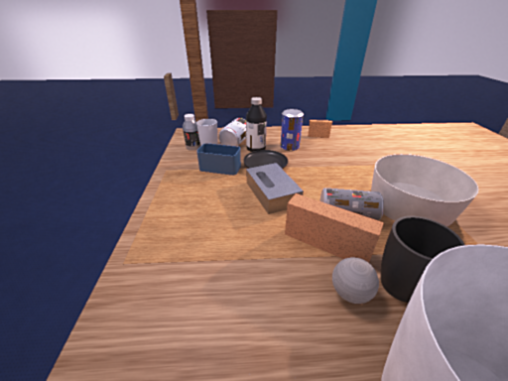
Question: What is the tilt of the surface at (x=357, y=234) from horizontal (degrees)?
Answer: 89°

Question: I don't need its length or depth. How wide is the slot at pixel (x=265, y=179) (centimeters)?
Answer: 2.4cm

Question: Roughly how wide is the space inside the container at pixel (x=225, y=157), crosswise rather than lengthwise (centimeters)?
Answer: 5.8cm

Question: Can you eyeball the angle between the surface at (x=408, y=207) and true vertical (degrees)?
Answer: 7°

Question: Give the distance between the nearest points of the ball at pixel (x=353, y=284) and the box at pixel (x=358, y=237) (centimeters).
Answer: 2.9cm

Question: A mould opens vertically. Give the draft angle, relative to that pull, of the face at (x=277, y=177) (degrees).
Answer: 89°

